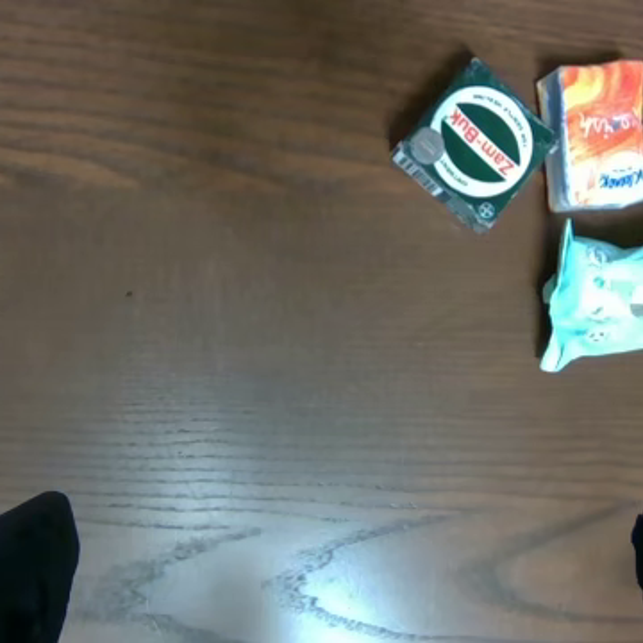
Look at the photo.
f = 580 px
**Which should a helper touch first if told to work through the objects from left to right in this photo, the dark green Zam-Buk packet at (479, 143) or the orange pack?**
The dark green Zam-Buk packet.

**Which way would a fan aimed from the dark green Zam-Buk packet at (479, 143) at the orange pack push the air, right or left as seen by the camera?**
Right.

